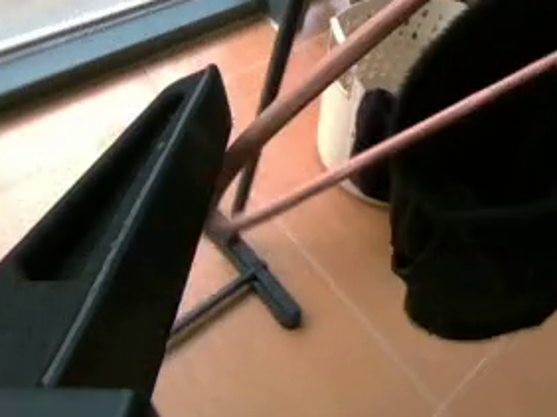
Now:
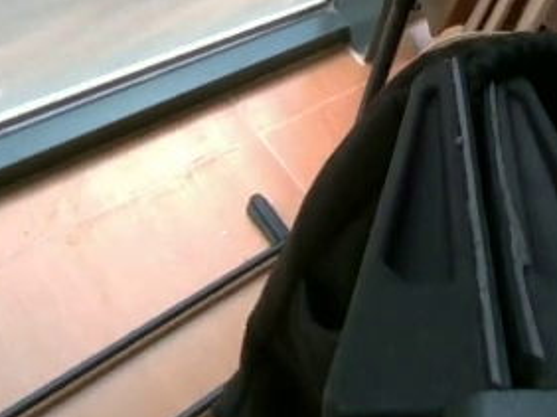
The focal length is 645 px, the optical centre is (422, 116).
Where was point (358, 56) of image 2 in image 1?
[275, 25]
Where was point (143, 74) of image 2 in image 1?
[49, 39]
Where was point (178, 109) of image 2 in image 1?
[88, 78]
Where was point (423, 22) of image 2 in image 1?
out of view
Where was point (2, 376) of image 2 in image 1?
out of view
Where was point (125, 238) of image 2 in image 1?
[31, 208]
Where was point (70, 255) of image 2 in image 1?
out of view
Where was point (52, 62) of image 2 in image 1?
out of view
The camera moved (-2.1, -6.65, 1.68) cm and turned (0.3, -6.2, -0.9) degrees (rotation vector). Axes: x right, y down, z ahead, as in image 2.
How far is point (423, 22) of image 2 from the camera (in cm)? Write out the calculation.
In image 1: out of view, so can't triangulate
Depth by eye ≈ 164.1 cm
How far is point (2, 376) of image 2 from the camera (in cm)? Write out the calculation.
In image 1: out of view, so can't triangulate
Depth by eye ≈ 100.2 cm
